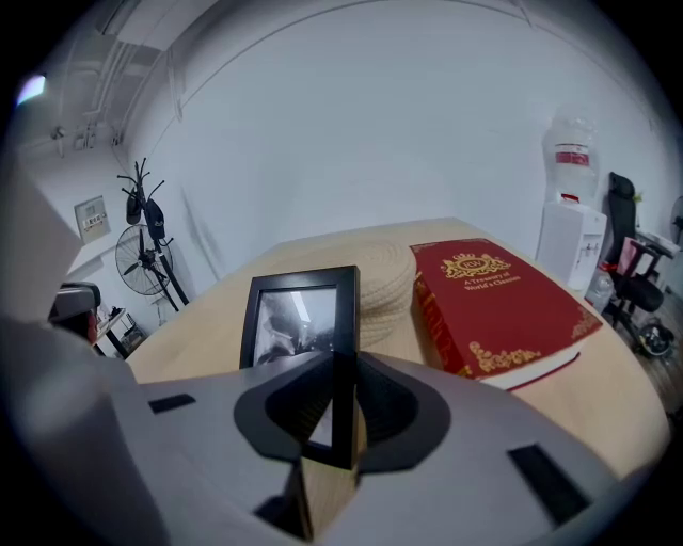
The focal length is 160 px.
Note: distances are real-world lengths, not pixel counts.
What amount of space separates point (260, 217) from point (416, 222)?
2.940 feet

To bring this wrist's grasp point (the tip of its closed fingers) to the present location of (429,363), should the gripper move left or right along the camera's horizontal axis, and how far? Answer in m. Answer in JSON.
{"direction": "right", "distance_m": 0.095}

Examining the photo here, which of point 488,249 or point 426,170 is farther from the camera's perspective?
point 426,170

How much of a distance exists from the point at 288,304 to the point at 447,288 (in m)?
0.18

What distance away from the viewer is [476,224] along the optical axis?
0.68 meters

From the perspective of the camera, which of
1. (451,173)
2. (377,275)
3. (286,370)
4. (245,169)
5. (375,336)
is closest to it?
(286,370)

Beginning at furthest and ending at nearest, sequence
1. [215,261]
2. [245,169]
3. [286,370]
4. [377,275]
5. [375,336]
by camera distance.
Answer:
[215,261]
[245,169]
[375,336]
[377,275]
[286,370]

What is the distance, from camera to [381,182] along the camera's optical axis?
70.1 cm

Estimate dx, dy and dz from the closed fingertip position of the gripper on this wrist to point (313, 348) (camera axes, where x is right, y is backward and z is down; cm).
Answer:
(-1.7, -0.8, 0.4)

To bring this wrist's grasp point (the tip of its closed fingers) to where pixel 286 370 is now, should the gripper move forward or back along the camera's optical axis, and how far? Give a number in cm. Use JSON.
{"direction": "back", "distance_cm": 3.0}

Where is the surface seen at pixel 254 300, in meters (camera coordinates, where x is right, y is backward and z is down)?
(-0.081, -0.133, 0.024)

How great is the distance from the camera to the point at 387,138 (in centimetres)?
59.6

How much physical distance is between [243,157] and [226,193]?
0.924ft

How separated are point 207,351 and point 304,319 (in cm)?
25.0

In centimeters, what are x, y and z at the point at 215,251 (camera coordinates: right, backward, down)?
(-109.9, -114.7, -19.1)

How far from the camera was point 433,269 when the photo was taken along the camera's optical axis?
0.22m

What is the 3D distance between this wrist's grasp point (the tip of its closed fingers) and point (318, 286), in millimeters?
48

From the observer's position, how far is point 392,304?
0.511 ft

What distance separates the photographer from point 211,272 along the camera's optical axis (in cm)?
128.9

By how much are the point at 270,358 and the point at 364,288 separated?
101 mm

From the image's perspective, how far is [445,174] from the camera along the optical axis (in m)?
0.61

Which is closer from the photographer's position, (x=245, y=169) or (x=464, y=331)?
(x=464, y=331)

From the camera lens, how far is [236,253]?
109.9 cm

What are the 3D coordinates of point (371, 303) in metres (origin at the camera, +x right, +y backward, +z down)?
(0.024, -0.137, 0.026)

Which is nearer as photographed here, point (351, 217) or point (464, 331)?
point (464, 331)

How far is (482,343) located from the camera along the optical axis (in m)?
0.10

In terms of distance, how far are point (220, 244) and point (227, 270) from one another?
0.764ft
